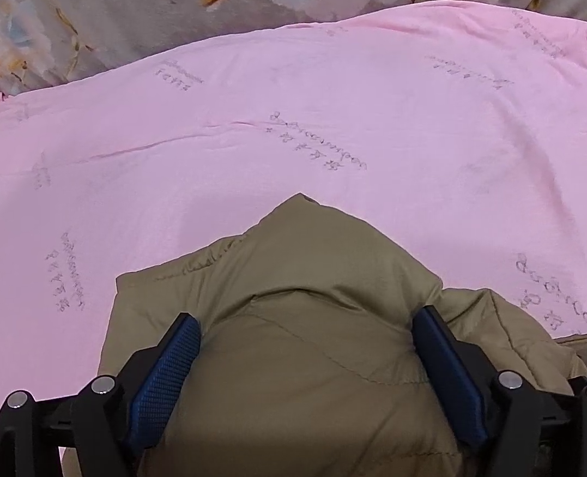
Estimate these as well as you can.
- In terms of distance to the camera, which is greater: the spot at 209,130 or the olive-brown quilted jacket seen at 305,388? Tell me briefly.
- Looks like the spot at 209,130.
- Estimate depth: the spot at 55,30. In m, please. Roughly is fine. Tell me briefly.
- Around 0.40 m.
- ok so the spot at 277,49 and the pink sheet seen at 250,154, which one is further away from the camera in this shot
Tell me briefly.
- It would be the spot at 277,49.
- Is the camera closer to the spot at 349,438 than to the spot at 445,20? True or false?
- True
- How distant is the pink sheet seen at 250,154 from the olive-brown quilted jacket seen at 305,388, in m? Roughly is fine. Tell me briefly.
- ~0.21 m
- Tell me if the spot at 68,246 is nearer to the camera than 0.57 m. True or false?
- True
